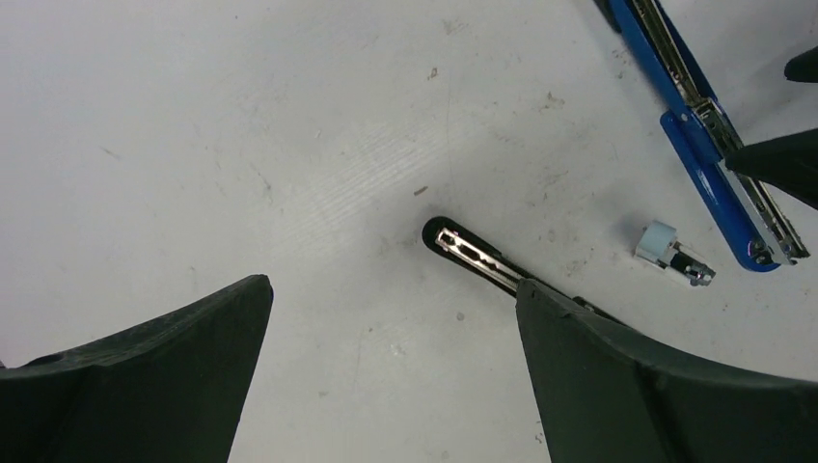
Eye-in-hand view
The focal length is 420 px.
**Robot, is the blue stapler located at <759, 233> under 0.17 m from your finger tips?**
no

